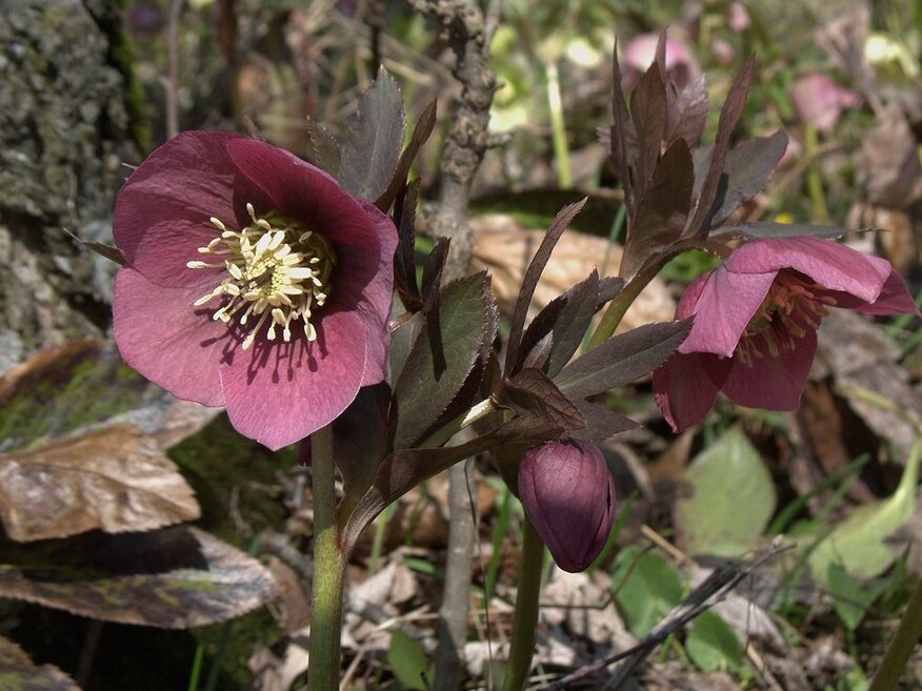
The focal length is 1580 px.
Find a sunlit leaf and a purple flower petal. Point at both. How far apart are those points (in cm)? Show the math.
Sunlit leaf: at (442, 358), depth ≈ 29.9 cm
Purple flower petal: at (814, 263), depth ≈ 30.0 cm
Offset across the image ≈ 7.3 cm
Depth offset = 30.0 - 29.9 = 0.1 cm
Distance = sqrt(offset across the image^2 + depth offset^2) = sqrt(7.3^2 + 0.1^2) = 7.3 cm
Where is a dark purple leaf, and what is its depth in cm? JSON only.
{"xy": [721, 149], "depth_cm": 31.1}
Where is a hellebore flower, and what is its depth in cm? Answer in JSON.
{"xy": [252, 283], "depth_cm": 30.2}
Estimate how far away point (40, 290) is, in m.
0.47
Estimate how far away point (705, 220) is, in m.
0.32
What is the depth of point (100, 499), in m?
0.38
